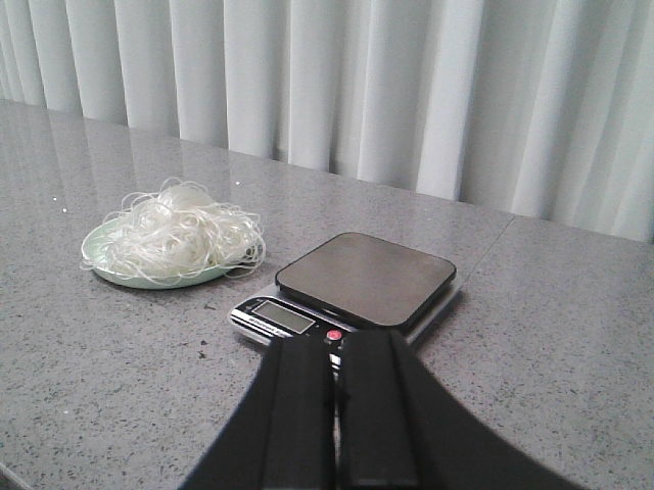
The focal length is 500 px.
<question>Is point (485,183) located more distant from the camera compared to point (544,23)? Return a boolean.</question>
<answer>True</answer>
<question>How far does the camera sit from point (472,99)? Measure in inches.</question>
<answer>Around 29.5 inches</answer>
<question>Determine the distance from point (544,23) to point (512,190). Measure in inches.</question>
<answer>Around 9.3 inches</answer>
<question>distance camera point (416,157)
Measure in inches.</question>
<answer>Around 33.4 inches</answer>
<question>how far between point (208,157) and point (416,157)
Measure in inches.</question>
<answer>Around 14.7 inches</answer>
